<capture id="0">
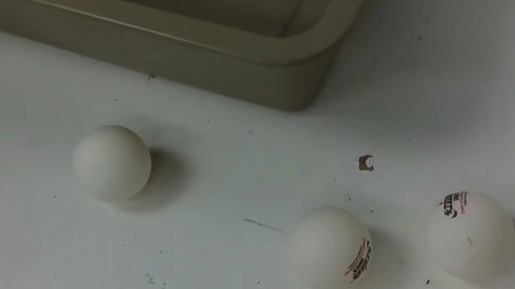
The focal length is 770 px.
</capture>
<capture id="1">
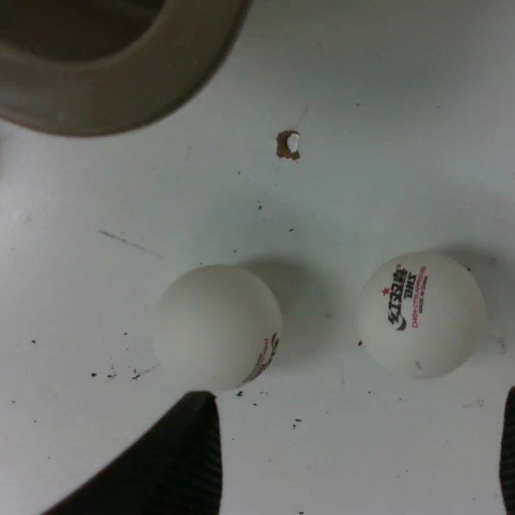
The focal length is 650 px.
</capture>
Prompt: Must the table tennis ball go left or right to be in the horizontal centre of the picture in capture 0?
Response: right

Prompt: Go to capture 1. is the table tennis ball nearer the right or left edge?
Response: right

